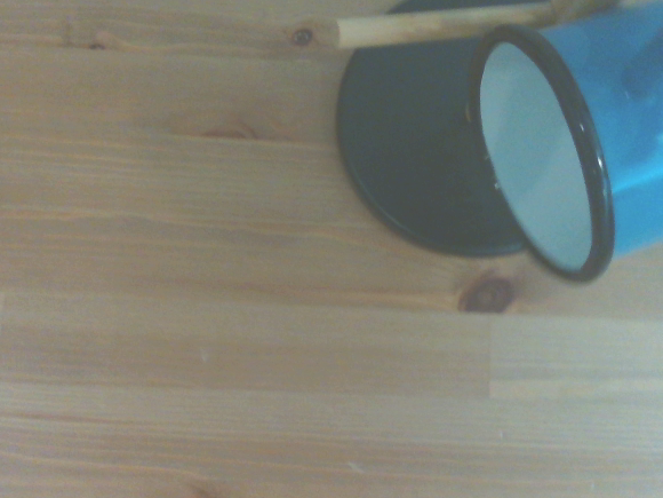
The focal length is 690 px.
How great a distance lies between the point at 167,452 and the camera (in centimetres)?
35.4

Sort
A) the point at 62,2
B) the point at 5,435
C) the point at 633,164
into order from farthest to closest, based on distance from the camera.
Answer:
1. the point at 62,2
2. the point at 5,435
3. the point at 633,164

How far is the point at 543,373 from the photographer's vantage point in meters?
0.366

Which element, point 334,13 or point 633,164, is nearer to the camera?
point 633,164

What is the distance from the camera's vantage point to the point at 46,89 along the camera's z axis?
0.376 m

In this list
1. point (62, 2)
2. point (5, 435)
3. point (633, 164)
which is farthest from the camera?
point (62, 2)

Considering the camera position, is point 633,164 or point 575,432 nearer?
point 633,164

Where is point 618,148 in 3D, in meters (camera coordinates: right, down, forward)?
(0.081, -0.028, 0.195)

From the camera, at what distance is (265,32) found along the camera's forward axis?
1.262 feet

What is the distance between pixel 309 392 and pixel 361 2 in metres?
0.216

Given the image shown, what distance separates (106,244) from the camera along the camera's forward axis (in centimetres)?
36.7

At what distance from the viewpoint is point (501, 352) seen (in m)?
0.366

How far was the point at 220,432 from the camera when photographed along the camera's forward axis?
356 millimetres

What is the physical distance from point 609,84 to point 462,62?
18.0 centimetres

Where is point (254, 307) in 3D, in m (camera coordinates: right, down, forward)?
(-0.041, 0.031, 0.365)

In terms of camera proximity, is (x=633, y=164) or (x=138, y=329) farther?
(x=138, y=329)

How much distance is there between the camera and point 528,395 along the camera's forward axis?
364 millimetres

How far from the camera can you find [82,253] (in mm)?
366

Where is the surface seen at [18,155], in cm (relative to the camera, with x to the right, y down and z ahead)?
(-16.6, -5.0, 37.1)

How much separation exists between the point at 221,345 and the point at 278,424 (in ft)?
0.165

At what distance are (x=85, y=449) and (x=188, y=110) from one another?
0.185m

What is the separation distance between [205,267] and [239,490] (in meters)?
0.115

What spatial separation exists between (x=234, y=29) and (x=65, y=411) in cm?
22.2
